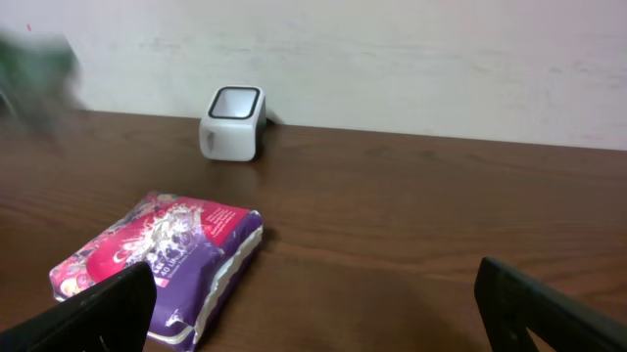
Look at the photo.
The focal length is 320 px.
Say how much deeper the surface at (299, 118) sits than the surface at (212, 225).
Approximately 33.9 cm

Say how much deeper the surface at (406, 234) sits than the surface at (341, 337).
Approximately 10.3 cm

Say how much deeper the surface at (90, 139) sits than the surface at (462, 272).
Approximately 26.3 cm

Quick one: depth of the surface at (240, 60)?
Approximately 57.7 cm

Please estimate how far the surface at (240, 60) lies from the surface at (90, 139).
Approximately 30.7 cm

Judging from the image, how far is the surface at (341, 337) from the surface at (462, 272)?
Approximately 14.0 cm

